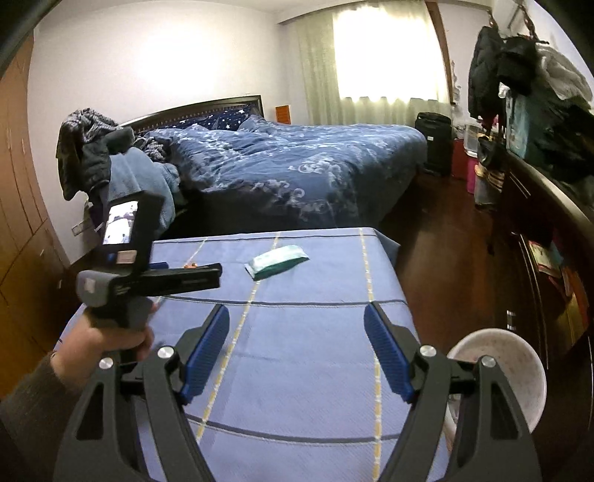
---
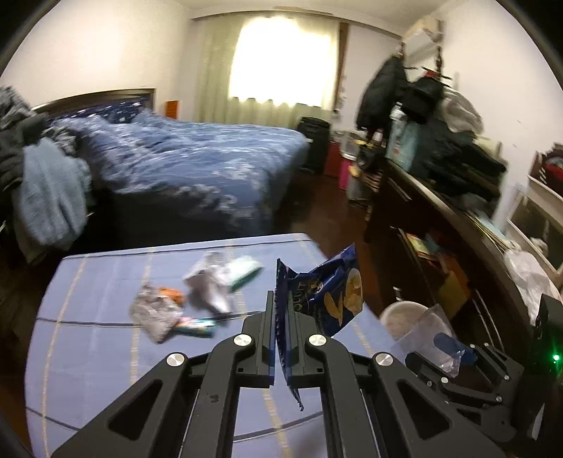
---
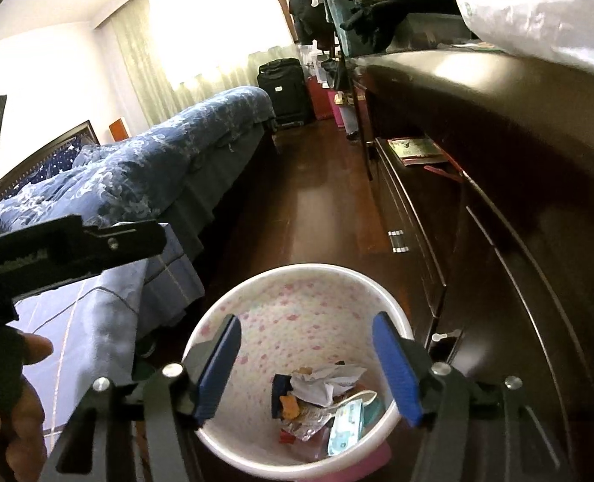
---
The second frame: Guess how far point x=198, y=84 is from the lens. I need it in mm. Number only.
2535
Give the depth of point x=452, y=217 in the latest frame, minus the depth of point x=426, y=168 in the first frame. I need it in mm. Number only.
-1865
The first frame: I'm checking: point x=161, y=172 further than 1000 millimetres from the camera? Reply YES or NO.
NO
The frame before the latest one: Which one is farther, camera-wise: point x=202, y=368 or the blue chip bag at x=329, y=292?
blue chip bag at x=329, y=292
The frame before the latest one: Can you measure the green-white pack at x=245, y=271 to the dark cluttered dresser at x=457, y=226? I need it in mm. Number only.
650
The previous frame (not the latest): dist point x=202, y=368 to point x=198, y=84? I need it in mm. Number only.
3726
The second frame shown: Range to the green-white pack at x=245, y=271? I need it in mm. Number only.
357
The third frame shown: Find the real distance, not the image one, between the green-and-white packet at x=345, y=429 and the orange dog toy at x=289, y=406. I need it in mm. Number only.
99
